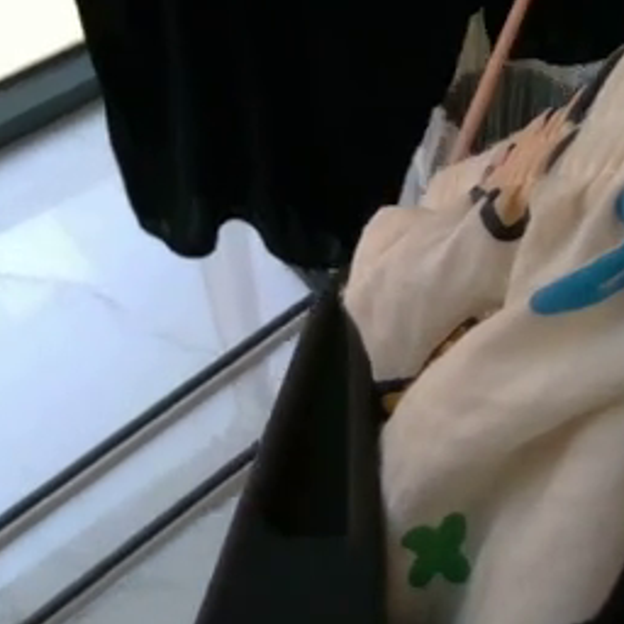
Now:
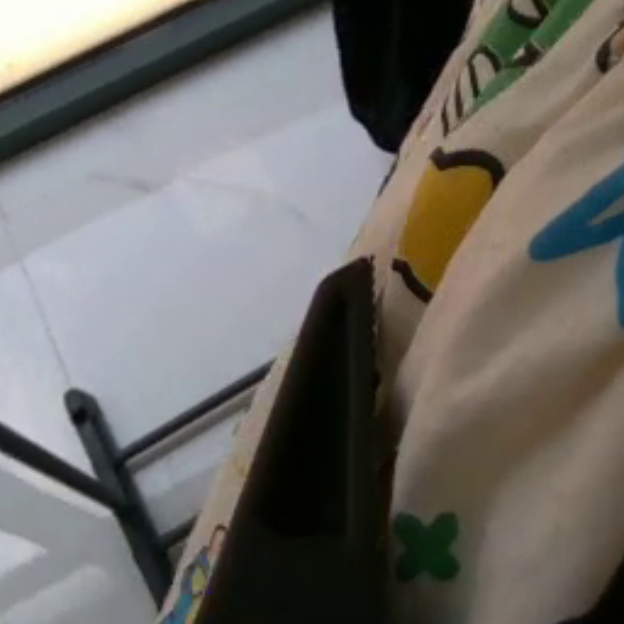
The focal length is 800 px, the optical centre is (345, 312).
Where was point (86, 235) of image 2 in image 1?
out of view
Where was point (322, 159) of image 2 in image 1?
[126, 244]
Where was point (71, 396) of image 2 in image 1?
out of view
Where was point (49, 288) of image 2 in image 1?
out of view
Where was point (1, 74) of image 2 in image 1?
out of view
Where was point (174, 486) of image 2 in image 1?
out of view
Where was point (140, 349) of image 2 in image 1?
out of view
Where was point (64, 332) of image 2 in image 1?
out of view
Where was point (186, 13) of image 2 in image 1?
out of view
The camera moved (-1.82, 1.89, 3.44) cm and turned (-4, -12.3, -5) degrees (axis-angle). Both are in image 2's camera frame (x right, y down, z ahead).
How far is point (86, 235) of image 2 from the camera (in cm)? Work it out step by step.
Match in image 1: out of view, so can't triangulate
Depth by eye: about 97.1 cm
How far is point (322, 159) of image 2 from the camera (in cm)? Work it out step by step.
Match in image 1: (126, 244)
Lens distortion: small
With the camera's turn undone = (126, 244) rotated by (4, 12.3, 5) degrees = (311, 179)
Parallax in y = 179 - 159 = 20 px
Pixels from centre = 179 - 312 = -133 px
Depth = (focal length * move down - pixels from centre * move ahead) / parallax = (800 * 1.89 - (-133) * 3.44) / 20 = (1512 - (-457.52)) / 20 = 1969.52 / 20 = 98.5 cm
